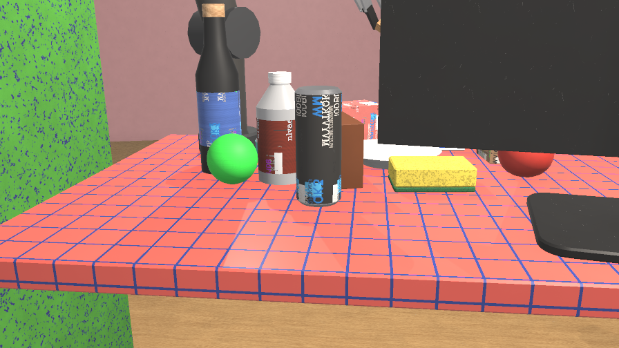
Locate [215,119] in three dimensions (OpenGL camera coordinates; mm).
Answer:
(-130, 75, -718)

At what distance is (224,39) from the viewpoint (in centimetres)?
71.2

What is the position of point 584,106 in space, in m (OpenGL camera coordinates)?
(0.263, 0.064, -0.499)

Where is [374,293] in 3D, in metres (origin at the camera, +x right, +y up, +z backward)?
(0.055, -0.101, -0.438)

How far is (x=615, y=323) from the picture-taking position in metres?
1.481

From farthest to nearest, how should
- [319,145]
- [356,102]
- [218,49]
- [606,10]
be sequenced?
1. [356,102]
2. [218,49]
3. [319,145]
4. [606,10]

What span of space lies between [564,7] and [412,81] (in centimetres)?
15.3

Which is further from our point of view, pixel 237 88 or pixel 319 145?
pixel 237 88

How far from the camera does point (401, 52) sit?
537mm

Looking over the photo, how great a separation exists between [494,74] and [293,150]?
0.886 ft

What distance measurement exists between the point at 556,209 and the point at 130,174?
55.3cm

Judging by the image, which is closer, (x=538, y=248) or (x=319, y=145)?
(x=538, y=248)

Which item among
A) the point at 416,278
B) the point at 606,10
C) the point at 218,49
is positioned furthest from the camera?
the point at 218,49

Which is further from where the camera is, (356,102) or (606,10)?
(356,102)

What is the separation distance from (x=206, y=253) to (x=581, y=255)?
1.092ft

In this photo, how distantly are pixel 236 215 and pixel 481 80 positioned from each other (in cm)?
29.3

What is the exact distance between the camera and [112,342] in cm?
108.8

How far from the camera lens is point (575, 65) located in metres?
0.492

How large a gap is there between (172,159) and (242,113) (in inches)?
5.24

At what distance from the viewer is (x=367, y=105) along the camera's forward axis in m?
0.874

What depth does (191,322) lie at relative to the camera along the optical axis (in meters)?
1.509

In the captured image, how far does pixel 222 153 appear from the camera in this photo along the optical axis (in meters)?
0.656

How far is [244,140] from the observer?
67.2 cm
